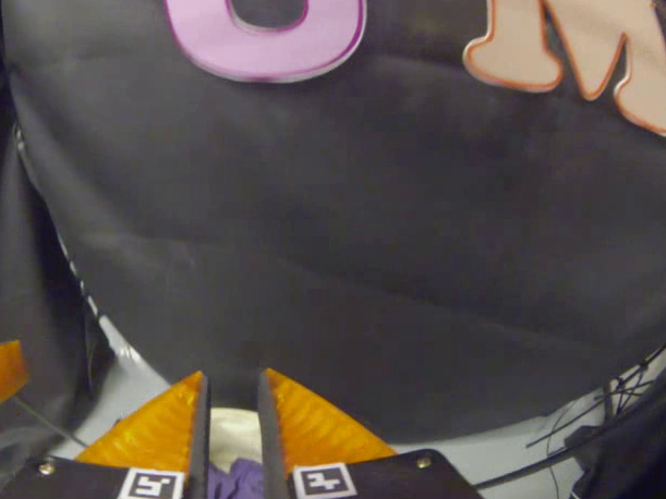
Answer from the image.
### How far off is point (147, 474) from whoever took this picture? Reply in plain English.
Point (147, 474) has a depth from the camera of 5.7 cm.

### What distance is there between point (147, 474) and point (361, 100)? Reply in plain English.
Point (361, 100) lies at a distance from point (147, 474) of about 41.4 cm.

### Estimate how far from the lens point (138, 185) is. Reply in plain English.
The estimated depth of point (138, 185) from the camera is 48.5 cm.

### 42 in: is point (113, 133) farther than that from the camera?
No

